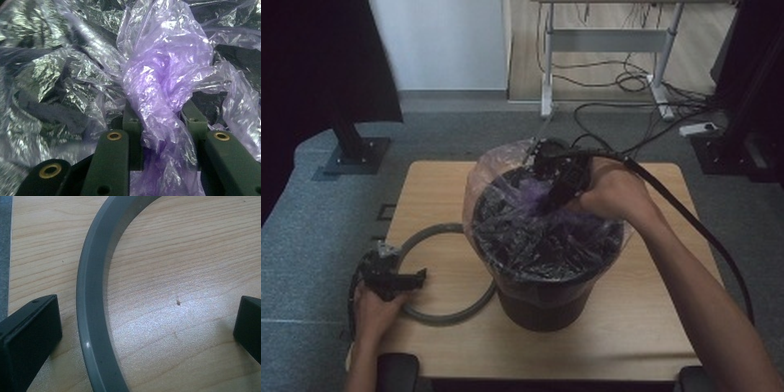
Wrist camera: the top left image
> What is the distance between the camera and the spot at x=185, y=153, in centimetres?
7 centimetres
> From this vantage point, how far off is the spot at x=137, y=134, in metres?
0.08 metres
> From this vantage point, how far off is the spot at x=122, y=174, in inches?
2 inches
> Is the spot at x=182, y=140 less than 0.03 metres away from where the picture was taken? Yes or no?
no
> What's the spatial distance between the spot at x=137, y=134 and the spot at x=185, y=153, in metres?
0.02 metres
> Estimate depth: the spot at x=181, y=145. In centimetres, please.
8 centimetres
